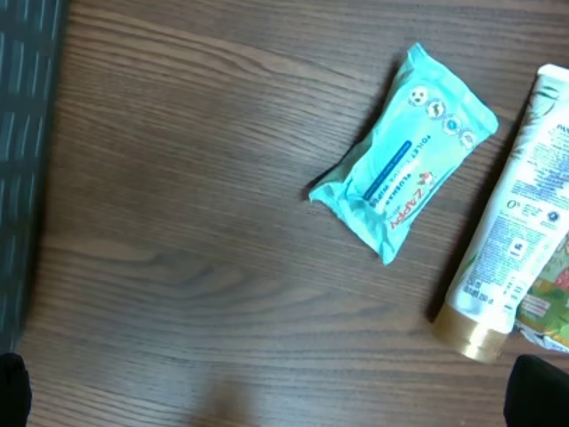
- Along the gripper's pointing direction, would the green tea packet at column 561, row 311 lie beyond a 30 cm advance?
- No
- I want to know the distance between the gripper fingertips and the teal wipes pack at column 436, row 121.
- 26.0 cm
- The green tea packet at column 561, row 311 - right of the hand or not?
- Yes
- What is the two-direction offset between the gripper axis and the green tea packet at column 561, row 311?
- 20.2 cm right and 11.6 cm down
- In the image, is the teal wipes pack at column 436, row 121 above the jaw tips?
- Yes
